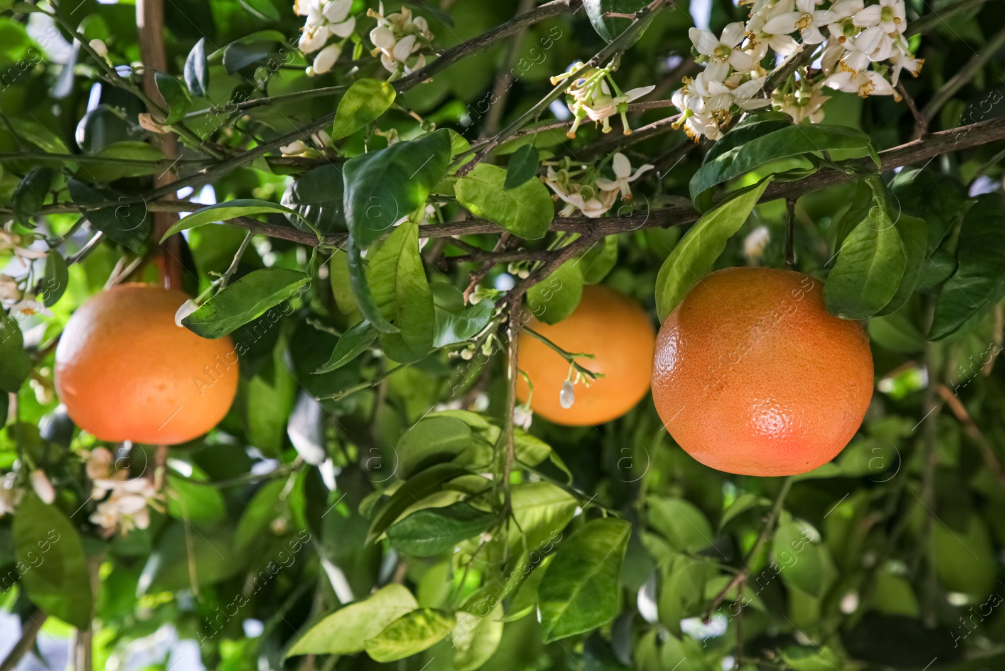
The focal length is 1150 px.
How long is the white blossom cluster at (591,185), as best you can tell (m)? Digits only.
0.06
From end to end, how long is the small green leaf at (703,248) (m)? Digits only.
0.10
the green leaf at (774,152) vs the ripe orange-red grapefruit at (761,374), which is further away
ripe orange-red grapefruit
